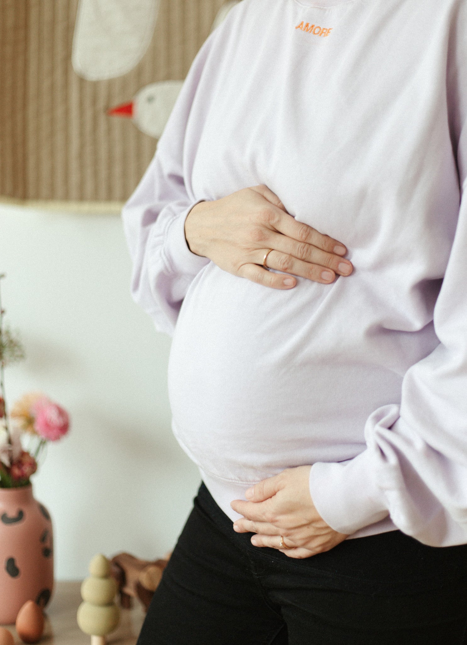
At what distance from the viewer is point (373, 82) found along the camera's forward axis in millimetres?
585

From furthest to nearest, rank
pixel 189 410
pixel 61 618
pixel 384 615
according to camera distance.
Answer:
pixel 61 618
pixel 189 410
pixel 384 615

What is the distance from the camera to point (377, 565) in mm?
581

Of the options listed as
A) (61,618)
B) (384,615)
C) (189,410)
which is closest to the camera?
(384,615)

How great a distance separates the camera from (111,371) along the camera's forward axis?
141 cm

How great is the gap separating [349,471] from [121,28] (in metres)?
1.18

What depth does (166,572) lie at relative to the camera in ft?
2.64

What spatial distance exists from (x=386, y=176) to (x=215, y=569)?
54 cm

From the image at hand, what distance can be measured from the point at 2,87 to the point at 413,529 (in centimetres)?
129

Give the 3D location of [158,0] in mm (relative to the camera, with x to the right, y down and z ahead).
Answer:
(-174, -743, 1282)

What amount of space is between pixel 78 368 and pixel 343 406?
96 centimetres

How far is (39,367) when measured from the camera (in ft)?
4.62

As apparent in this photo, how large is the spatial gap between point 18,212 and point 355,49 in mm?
1026

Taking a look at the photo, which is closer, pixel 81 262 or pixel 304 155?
pixel 304 155

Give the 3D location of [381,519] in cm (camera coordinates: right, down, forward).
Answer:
(16, 21, 58)

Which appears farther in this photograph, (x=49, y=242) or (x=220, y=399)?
(x=49, y=242)

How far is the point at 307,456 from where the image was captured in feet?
2.00

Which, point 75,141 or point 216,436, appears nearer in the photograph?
point 216,436

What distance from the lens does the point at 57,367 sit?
1411mm

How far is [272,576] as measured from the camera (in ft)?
2.15

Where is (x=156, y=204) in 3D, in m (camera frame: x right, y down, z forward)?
(-0.12, -0.19, 0.89)

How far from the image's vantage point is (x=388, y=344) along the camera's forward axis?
0.58 m

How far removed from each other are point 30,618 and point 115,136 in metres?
1.06
